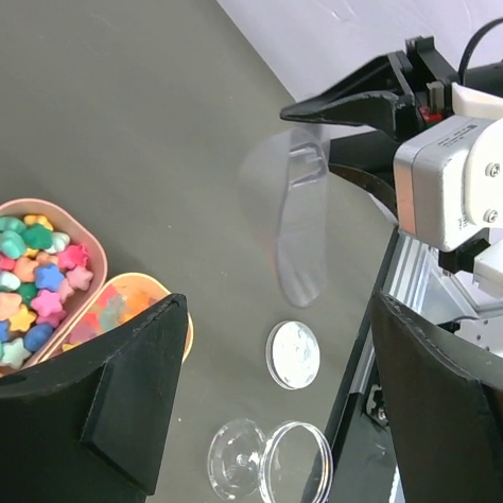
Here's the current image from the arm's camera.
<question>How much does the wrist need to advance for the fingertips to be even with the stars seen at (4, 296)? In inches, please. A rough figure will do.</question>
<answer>About 4 inches.</answer>
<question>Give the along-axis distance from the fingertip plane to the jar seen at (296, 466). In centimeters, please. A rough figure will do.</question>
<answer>About 4 centimeters.</answer>
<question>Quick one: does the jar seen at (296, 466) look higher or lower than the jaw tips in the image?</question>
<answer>Lower.</answer>
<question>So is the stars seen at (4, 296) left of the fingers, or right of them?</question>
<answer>Left.</answer>
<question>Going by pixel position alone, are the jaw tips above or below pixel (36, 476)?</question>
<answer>Above.</answer>
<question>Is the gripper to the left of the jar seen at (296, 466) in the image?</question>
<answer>Yes.</answer>
